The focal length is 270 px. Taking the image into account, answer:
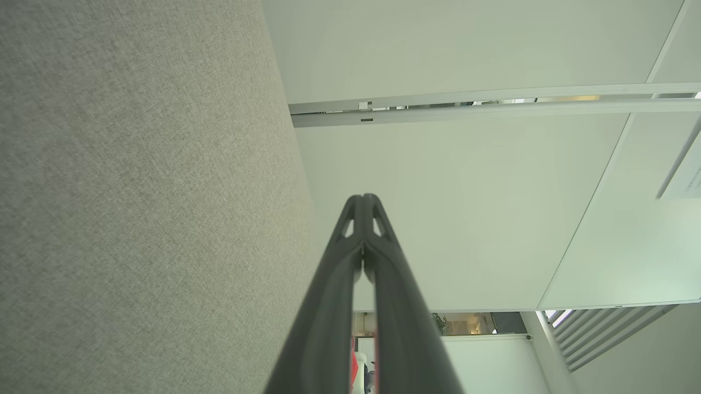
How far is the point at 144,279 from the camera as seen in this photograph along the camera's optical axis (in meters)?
0.16

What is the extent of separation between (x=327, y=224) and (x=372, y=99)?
48.7 cm

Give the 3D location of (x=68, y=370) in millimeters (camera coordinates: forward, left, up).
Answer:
(123, 142, -92)

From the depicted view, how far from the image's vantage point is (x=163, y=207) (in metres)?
0.17

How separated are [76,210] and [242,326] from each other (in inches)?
7.63

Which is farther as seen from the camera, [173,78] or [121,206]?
[173,78]

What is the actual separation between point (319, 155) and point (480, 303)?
3.205 feet

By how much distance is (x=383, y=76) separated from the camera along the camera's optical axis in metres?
0.69

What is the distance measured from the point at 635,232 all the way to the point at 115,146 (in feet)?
4.45

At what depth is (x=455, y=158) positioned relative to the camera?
2.595 feet

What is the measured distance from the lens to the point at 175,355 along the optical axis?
0.19 m

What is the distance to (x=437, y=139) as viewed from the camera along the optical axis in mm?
764

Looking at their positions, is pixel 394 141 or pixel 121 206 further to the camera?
pixel 394 141

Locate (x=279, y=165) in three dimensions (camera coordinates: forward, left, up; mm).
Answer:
(370, 99, 31)

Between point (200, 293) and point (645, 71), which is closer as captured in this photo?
point (200, 293)

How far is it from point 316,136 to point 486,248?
2.407 feet

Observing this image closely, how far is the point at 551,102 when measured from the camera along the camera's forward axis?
2.134 feet

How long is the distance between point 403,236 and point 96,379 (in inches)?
36.04

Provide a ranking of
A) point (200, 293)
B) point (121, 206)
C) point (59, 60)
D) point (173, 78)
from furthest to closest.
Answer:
point (200, 293)
point (173, 78)
point (121, 206)
point (59, 60)

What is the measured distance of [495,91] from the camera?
2.179 feet

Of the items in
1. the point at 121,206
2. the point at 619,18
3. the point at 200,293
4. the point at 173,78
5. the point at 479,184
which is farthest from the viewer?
the point at 479,184

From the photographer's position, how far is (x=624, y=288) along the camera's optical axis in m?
1.06

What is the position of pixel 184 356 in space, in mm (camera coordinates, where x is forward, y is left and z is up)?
(195, 125, -127)
